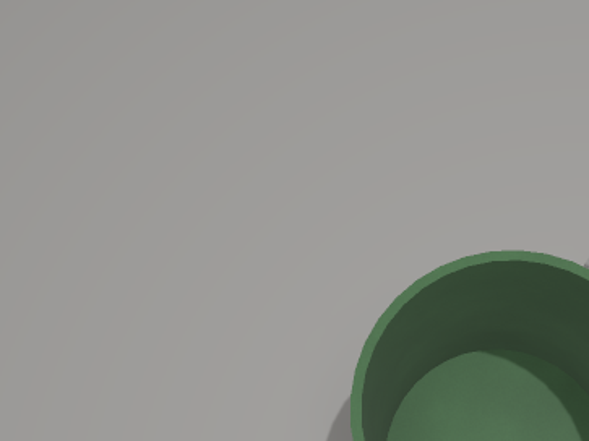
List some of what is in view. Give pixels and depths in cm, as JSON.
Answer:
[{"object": "mug", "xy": [518, 423], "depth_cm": 35.9}]

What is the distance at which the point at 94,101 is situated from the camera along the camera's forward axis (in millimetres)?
440

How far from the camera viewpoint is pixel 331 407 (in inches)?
14.79

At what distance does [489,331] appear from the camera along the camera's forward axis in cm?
34.6

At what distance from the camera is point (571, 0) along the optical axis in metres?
0.425

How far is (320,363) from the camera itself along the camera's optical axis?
1.255ft

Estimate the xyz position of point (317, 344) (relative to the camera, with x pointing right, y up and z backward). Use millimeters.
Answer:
(9, -48, -385)

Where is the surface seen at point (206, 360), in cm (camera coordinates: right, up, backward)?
(-3.3, -5.4, -39.0)

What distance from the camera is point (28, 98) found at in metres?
0.445

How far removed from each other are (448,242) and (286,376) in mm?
82

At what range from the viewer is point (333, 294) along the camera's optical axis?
0.392 meters

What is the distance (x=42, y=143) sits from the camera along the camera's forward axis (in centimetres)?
43.6
